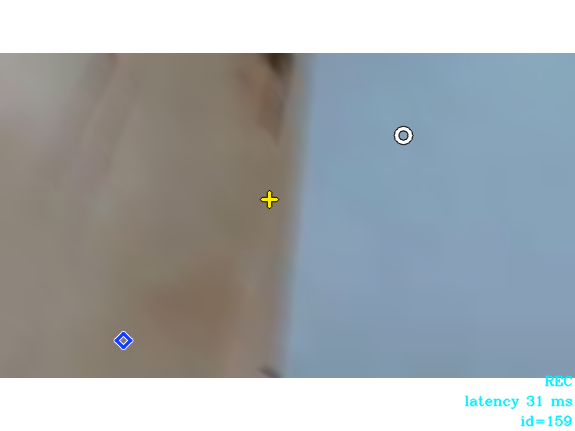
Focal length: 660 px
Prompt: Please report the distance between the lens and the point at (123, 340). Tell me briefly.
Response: About 5.8 in.

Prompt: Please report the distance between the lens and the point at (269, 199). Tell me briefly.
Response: 6.3 in from the camera.

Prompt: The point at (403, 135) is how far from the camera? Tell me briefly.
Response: Estimated at 3.7 in.

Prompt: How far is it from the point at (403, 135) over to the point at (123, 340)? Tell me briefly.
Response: Straight line: 3.2 in.

